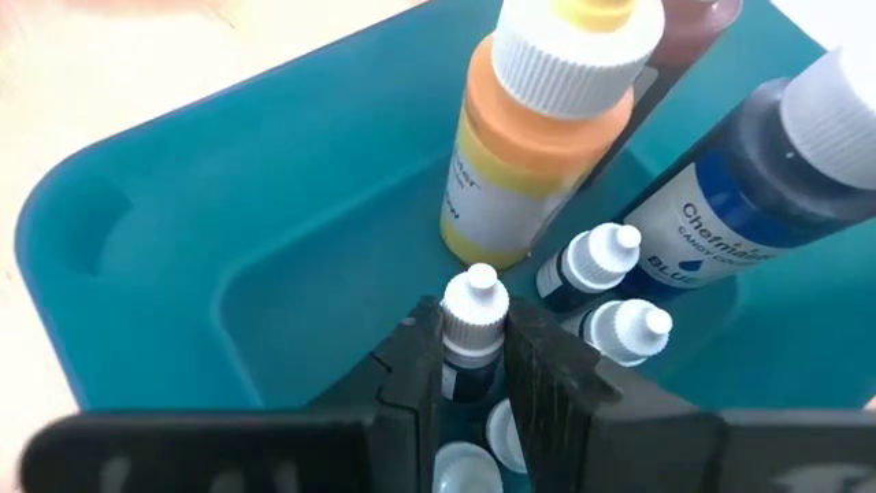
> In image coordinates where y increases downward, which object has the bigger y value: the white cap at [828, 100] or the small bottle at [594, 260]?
The small bottle.
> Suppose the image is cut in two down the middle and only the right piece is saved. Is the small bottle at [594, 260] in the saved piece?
Yes.
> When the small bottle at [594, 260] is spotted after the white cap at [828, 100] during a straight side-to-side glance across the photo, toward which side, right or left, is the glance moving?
Left.
